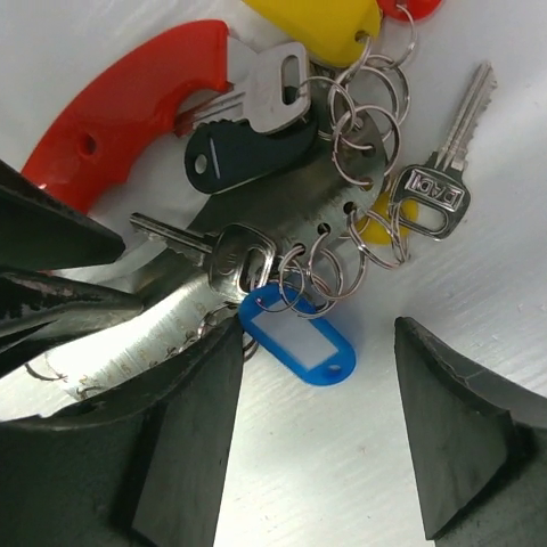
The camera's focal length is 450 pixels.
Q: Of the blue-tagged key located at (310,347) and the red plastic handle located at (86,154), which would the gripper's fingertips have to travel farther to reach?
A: red plastic handle
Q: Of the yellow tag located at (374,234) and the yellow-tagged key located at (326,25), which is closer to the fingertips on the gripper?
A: yellow tag
